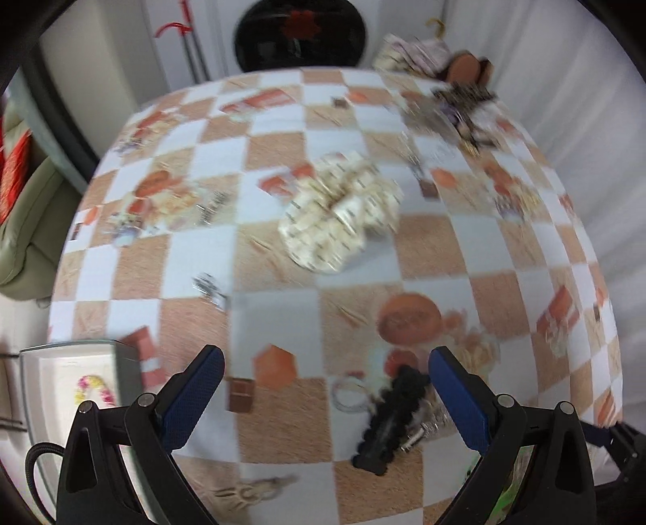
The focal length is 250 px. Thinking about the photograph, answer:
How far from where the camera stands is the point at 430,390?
16.0 cm

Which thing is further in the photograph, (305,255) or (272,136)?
(272,136)

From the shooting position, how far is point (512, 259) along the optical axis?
206mm

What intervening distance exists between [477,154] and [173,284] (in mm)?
384

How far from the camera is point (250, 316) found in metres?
0.176

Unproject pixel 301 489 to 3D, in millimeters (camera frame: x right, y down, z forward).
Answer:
(-17, 152, 129)

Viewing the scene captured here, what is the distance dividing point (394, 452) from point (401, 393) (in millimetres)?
45

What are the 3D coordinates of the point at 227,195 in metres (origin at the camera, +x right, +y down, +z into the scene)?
(-0.094, -0.077, 0.216)

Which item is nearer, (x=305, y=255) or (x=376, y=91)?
(x=305, y=255)

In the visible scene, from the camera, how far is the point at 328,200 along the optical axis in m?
0.184

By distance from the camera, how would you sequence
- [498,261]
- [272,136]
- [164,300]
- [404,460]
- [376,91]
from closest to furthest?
[404,460]
[164,300]
[498,261]
[272,136]
[376,91]

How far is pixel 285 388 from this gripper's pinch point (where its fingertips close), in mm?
58

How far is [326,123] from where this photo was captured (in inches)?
10.30

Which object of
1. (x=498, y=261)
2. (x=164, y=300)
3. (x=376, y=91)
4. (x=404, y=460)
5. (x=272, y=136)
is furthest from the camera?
(x=376, y=91)

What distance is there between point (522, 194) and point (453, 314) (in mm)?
225

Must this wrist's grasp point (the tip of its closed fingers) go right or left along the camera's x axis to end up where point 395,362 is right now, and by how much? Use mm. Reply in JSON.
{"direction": "right", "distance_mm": 51}

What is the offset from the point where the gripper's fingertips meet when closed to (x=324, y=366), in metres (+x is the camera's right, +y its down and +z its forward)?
(-0.001, 0.028, 0.034)

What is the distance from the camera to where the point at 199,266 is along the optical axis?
0.189m

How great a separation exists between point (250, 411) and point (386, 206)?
176 mm

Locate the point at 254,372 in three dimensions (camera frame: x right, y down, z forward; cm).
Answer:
(-5.0, 6.8, 16.1)

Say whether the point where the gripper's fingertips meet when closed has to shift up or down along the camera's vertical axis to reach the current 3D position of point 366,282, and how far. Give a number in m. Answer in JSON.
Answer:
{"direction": "up", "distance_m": 0.030}

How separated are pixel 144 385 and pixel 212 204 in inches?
6.86

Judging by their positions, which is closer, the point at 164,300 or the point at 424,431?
the point at 424,431

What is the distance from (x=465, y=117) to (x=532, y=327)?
0.295 m

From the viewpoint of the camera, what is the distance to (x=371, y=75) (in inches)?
12.58

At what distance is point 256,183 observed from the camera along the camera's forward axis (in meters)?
0.222

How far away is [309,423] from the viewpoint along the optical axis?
0.150 m
